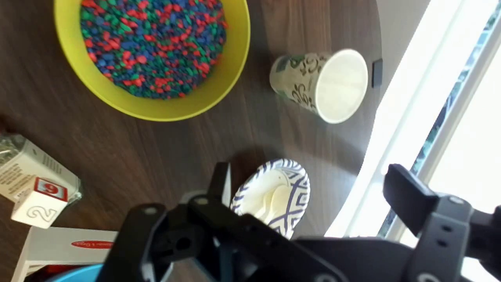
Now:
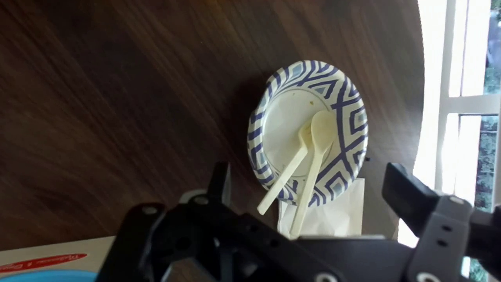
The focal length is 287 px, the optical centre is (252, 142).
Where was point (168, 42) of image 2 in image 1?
[208, 127]
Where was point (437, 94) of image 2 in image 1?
[375, 164]
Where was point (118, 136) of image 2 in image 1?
[159, 176]
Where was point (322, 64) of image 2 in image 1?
[294, 164]
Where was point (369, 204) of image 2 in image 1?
hidden
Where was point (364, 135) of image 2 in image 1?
[302, 209]
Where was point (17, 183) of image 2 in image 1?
[94, 193]
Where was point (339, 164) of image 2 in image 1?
[281, 221]
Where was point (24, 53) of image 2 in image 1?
[127, 121]
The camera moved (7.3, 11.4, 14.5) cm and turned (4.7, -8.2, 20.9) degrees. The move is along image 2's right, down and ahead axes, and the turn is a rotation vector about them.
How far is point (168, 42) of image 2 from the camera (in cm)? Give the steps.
Same point in image 1: (208, 127)
Lens distortion: small
Corrected for the turn = (208, 127) rotated by (-4.7, 8.2, -20.9) degrees = (250, 159)
Disparity in y = 159 − 42 = 117 px
Pixels from centre = 159 − 142 = 17 px
Depth = (focal length × move down − pixels from centre × move ahead) ÷ disparity = (287 × 11.4 − 17 × 14.5) ÷ 117 = (3271.8 − 246.5) ÷ 117 = 3025.3 ÷ 117 = 25.9 cm
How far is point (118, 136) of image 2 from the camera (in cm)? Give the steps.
Same point in image 1: (159, 176)
Lens distortion: small
Corrected for the turn = (159, 176) rotated by (-4.7, 8.2, -20.9) degrees = (223, 222)
Disparity in x = 223 − 118 = 105 px
Pixels from centre = 223 − 252 = -29 px
Depth = (focal length × move right − pixels from centre × move ahead) ÷ disparity = (287 × 7.3 − (-29) × 14.5) ÷ 105 = (2095.1 − (-420.5)) ÷ 105 = 2515.6 ÷ 105 = 24.0 cm
